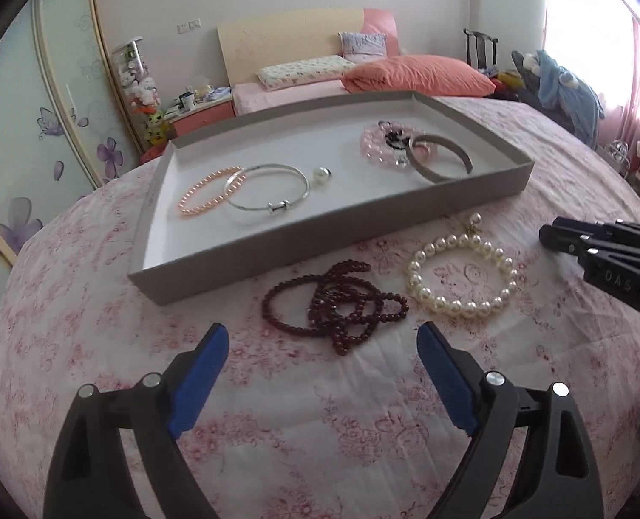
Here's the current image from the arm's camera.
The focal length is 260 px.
**Question:** So how far away from us is pixel x=452, y=128 in this picture?
A. 10 inches
B. 3 inches
C. 19 inches
D. 5 inches
**Answer:** A. 10 inches

**Question:** What's the camera depth reading for pixel x=411, y=299?
A. 3 inches
B. 5 inches
**Answer:** B. 5 inches

**Question:** Depth of pixel x=417, y=89 from the viewer?
A. 187 inches
B. 108 inches
C. 62 inches
D. 36 inches
**Answer:** D. 36 inches

**Question:** Which of pixel x=242, y=181 or pixel x=382, y=82 is the shorter distance from the camera?
A. pixel x=382, y=82
B. pixel x=242, y=181
**Answer:** B. pixel x=242, y=181

**Question:** What's the depth to pixel x=250, y=394?
A. 4 inches
B. 9 inches
C. 17 inches
**Answer:** A. 4 inches

**Question:** Range to pixel x=389, y=351?
A. 13 inches
B. 5 inches
C. 3 inches
D. 8 inches
**Answer:** B. 5 inches

**Question:** What is the Euclidean distance between pixel x=411, y=299 and pixel x=250, y=394?
A. 2 inches
B. 1 inch
C. 4 inches
**Answer:** C. 4 inches

